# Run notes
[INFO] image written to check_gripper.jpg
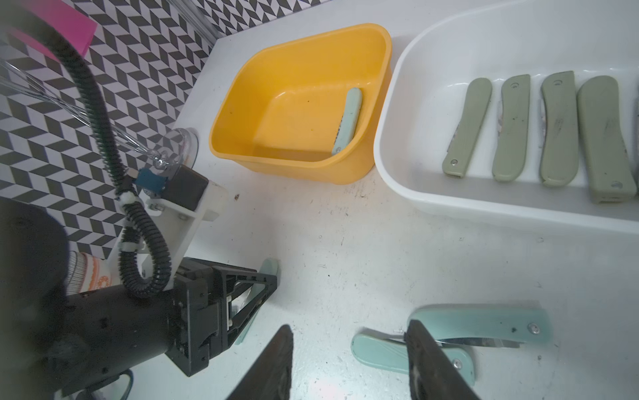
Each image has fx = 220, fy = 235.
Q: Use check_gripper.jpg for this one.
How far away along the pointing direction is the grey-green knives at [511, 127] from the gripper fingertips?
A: 15.1 cm
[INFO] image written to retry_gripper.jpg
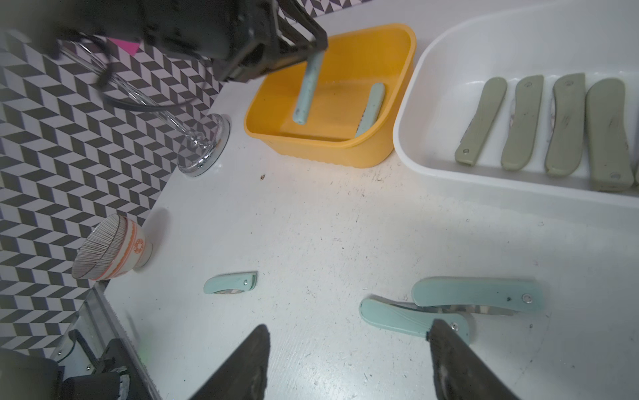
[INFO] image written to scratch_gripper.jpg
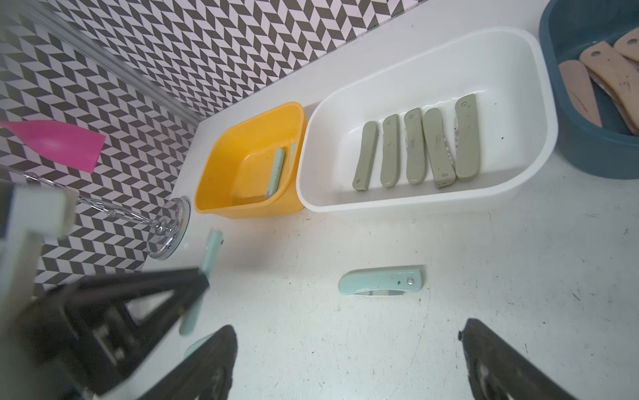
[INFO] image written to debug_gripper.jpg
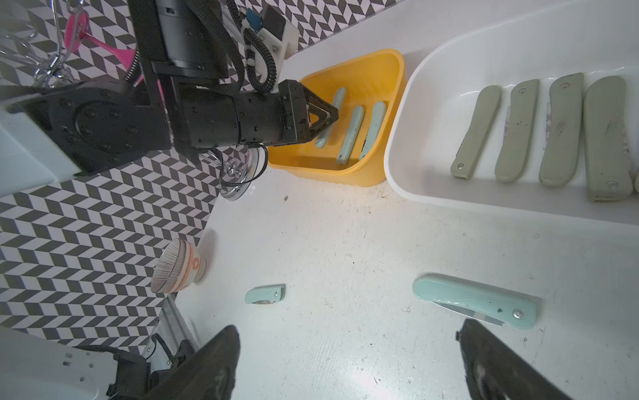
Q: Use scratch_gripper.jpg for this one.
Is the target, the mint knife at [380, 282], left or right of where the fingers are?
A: Right
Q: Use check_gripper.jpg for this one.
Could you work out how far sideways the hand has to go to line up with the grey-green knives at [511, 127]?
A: 15.8 cm right
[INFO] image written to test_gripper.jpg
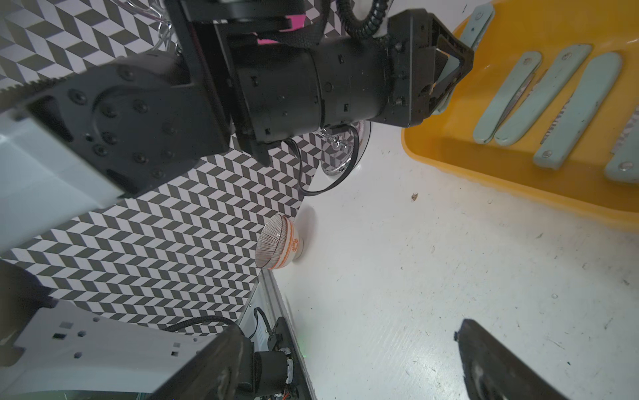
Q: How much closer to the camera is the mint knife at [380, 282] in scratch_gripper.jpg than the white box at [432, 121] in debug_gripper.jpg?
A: 4.9 cm
